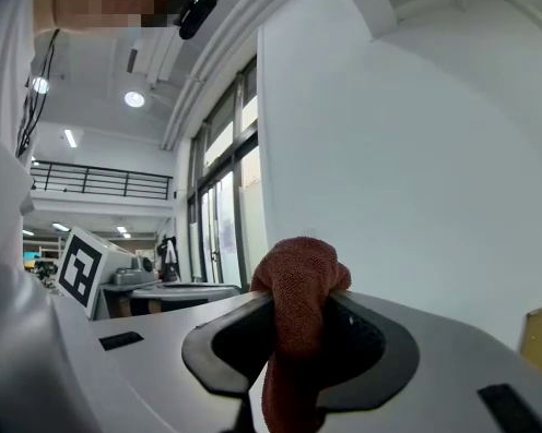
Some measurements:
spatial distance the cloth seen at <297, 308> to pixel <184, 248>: 4.61 metres
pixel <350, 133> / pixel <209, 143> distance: 3.77 metres
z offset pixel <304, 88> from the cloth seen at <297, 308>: 0.94 metres
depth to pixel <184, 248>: 4.05 metres
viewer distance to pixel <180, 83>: 3.29 metres
